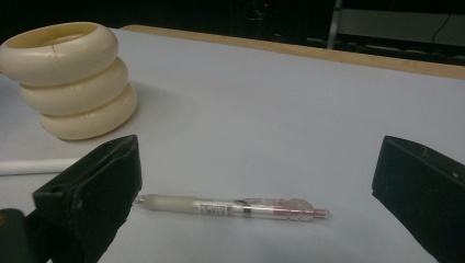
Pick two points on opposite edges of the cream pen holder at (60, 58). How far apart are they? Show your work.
Real size ~ 12.6 cm
Opposite edges: (48, 26), (87, 137)
Size in pixels = sqrt((87 - 48)**2 + (137 - 26)**2) = 118 px
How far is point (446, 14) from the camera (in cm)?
125.7
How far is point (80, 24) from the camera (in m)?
0.26
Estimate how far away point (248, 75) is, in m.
0.35
